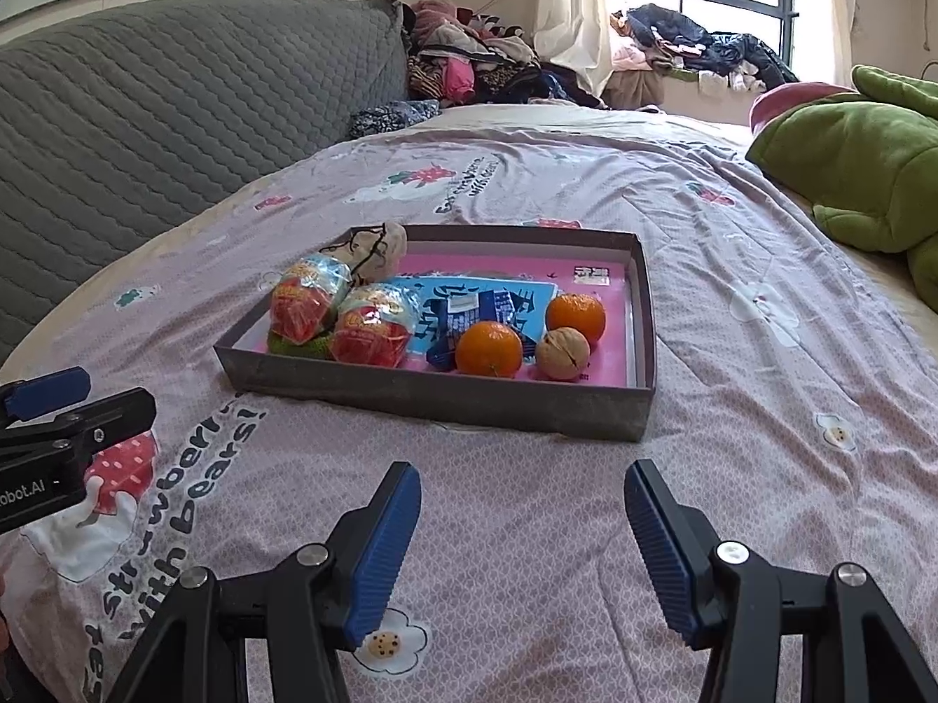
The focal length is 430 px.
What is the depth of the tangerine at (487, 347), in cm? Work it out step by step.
Real size ≈ 3.9 cm
Edges: (456, 346), (522, 350)
Size in the image = √((522 - 456)² + (350 - 346)²) = 66 px
Depth = focal length × real size / size in the image = 430 × 3.9 / 66 = 25.4 cm
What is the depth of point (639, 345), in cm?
28.2
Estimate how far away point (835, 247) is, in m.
0.455
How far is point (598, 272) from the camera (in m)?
0.378
